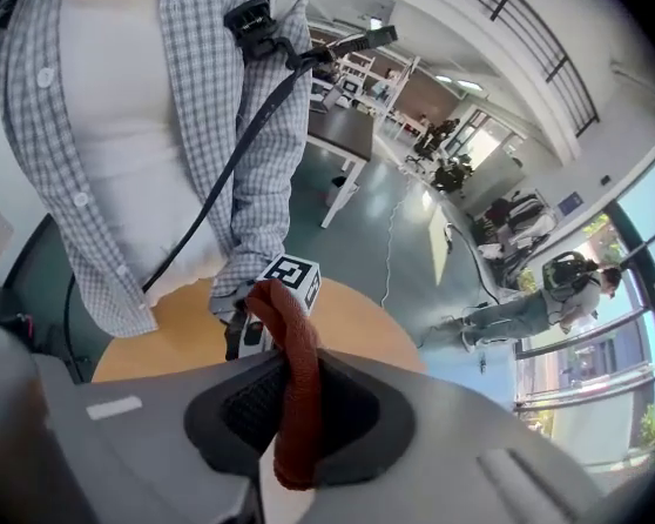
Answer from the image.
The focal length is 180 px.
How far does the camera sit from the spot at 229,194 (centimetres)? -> 21.8 cm
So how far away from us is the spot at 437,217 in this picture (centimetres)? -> 263.8 cm
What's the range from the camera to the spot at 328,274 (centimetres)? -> 138.6 cm
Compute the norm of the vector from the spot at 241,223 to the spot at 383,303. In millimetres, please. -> 1418 mm
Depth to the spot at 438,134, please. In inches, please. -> 140.7 in
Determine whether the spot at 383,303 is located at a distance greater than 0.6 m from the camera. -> yep
